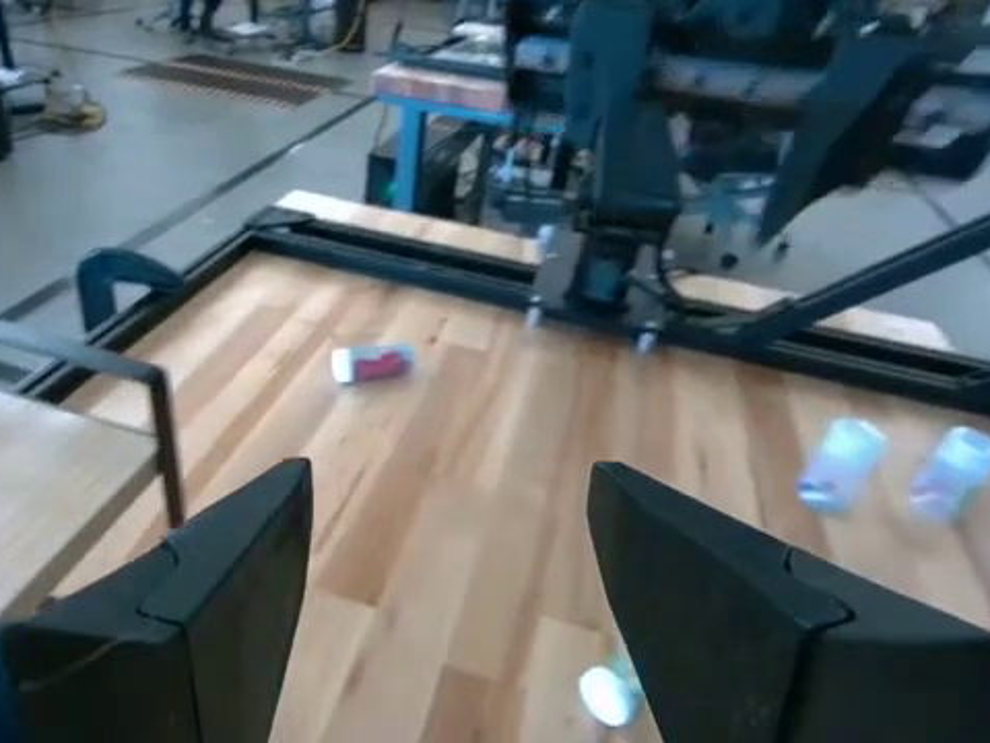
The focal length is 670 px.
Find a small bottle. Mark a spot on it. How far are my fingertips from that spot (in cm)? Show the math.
Where the fingertips would meet: pixel (464, 494), depth ≈ 11.0 cm
Small bottle: pixel (832, 486), depth ≈ 45.7 cm
Forward = object depth - fingertip depth = 45.7 - 11.0 = 34.7 cm
Right of the fingertips ≈ 28.7 cm
Down from the fingertips ≈ 5.6 cm
Straight-line distance = √(forward² + right² + down²) = √(34.7² + 28.7² + 5.6²) = 45.4 cm
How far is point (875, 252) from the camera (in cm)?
293.3
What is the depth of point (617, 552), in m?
0.10
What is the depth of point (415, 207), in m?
1.79
